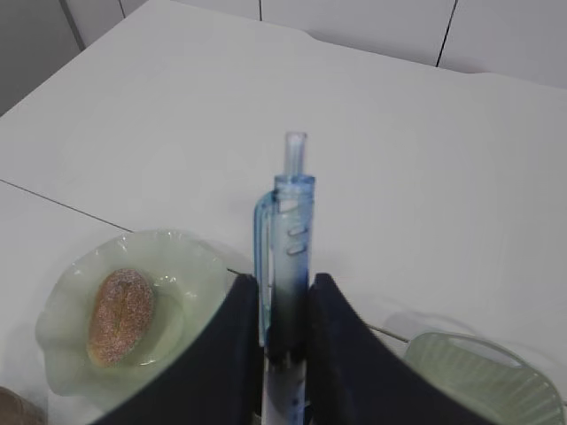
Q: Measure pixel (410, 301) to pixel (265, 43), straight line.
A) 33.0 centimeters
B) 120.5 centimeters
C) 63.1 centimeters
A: C) 63.1 centimeters
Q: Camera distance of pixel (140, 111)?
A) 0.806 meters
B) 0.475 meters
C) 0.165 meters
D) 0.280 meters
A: A) 0.806 meters
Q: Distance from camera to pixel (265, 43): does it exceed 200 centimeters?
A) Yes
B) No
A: B) No
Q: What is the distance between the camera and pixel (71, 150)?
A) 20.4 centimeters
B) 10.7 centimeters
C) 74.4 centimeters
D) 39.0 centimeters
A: C) 74.4 centimeters
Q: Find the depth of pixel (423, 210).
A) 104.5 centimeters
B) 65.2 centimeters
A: B) 65.2 centimeters
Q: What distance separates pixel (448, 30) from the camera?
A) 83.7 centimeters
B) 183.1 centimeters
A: A) 83.7 centimeters
